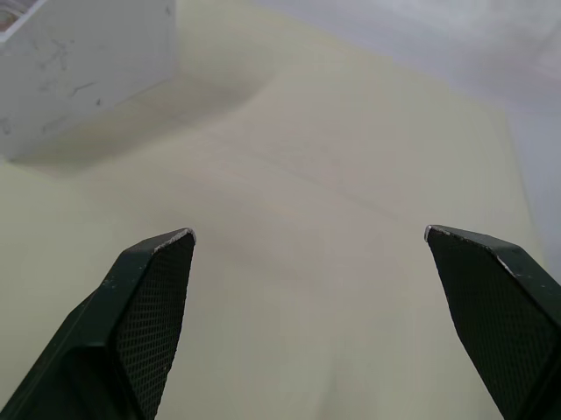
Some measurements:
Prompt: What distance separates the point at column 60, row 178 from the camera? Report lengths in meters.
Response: 0.240

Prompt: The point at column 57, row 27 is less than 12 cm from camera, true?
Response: no

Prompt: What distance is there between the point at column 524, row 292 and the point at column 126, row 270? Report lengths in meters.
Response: 0.075

